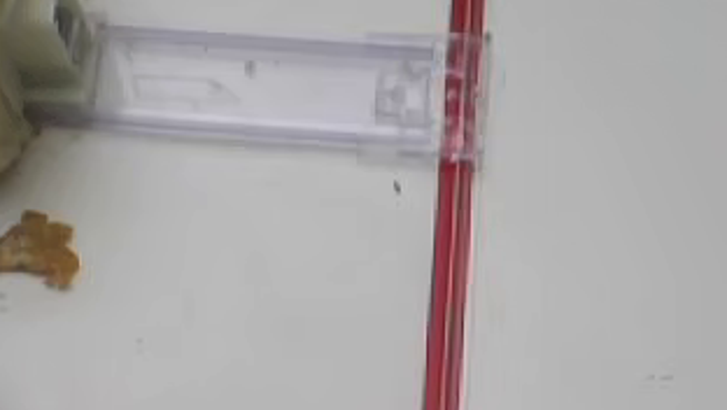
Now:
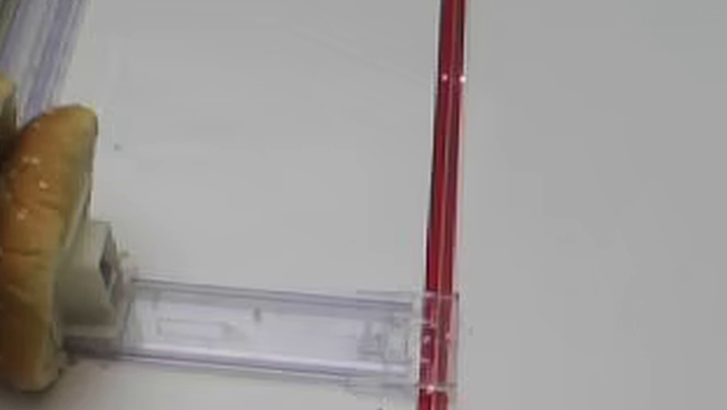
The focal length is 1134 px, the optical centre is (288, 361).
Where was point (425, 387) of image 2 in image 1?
[448, 155]
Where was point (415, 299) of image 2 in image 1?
[438, 43]
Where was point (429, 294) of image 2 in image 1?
[455, 36]
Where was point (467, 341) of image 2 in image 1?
[498, 93]
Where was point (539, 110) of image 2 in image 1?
out of view
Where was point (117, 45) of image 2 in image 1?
out of view
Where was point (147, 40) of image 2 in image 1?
out of view
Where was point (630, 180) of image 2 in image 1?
out of view
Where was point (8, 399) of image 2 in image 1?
out of view
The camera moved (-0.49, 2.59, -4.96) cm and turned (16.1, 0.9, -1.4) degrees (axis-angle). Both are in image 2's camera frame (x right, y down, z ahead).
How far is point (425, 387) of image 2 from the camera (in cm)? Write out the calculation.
In image 1: (448, 155)
Lens distortion: small
With the camera's turn undone = (448, 155) rotated by (-16.1, -0.9, 1.4) degrees = (429, 480)
Disparity in y = 480 - 387 = 93 px
Pixels from centre = 480 - 361 = 119 px
Depth = (focal length * move down - pixels from centre * move ahead) / disparity = (1134 * 2.59 - 119 * (-4.96)) / 93 = (2937.06 - (-590.24)) / 93 = 3527.3 / 93 = 37.9 cm
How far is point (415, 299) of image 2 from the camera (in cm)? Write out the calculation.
In image 1: (438, 43)
Lens distortion: small
With the camera's turn undone = (438, 43) rotated by (-16.1, -0.9, 1.4) degrees = (418, 373)
Disparity in y = 373 - 299 = 74 px
Pixels from centre = 373 - 361 = 12 px
Depth = (focal length * move down - pixels from centre * move ahead) / disparity = (1134 * 2.59 - 12 * (-4.96)) / 74 = (2937.06 - (-59.52)) / 74 = 2996.58 / 74 = 40.5 cm
